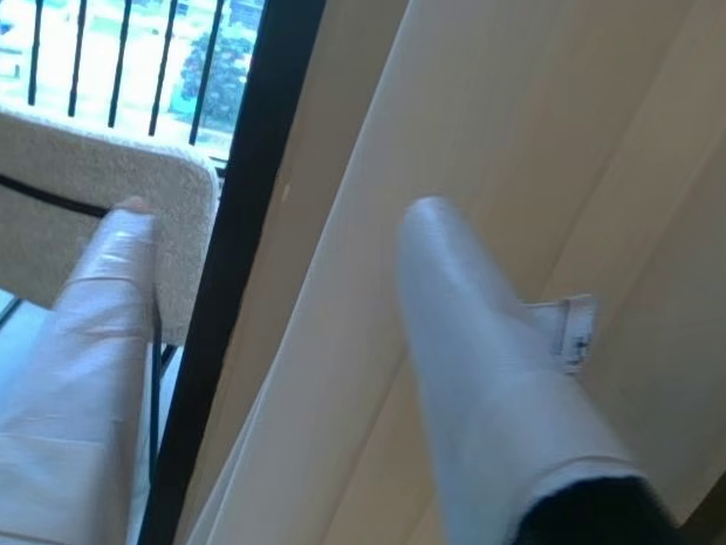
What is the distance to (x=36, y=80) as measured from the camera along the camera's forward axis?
6.880 feet

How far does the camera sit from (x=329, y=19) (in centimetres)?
48.1

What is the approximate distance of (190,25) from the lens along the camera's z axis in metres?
2.042

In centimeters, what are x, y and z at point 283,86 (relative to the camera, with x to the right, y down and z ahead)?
(-5.4, -12.4, 50.2)

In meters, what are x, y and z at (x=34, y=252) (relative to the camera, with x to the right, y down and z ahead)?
(-0.616, -0.037, 1.338)

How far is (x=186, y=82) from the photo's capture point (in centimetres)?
213.0

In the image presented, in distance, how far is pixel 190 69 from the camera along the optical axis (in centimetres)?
211.0

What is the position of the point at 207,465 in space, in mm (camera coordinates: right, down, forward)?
(-141, 176, 673)

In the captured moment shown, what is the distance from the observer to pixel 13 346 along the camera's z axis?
5.865 ft

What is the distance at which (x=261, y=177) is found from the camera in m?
0.534

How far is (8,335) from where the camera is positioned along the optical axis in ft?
5.968

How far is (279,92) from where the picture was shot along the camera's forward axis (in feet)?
1.655
